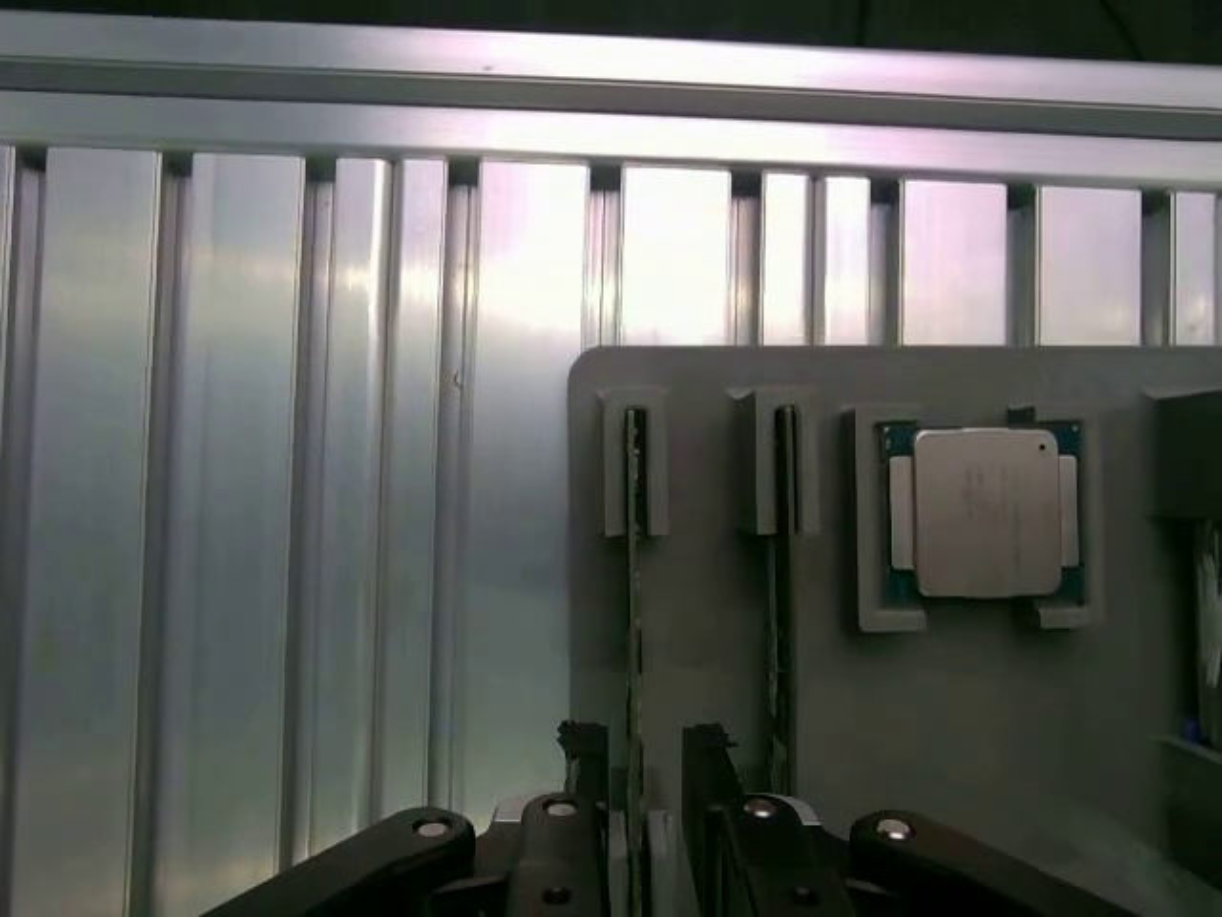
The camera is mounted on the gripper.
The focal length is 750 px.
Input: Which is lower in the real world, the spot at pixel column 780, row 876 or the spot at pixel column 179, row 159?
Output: The spot at pixel column 179, row 159
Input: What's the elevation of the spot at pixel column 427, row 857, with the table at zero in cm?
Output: ~11.4 cm
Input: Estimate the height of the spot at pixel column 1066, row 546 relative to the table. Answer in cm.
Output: ~2.0 cm
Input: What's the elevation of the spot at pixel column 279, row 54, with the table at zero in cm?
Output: ~0.0 cm
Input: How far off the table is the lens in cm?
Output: ~20.8 cm
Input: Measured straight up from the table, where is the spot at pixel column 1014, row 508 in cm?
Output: ~2.2 cm
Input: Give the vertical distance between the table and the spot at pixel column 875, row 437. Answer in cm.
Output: ~1.8 cm
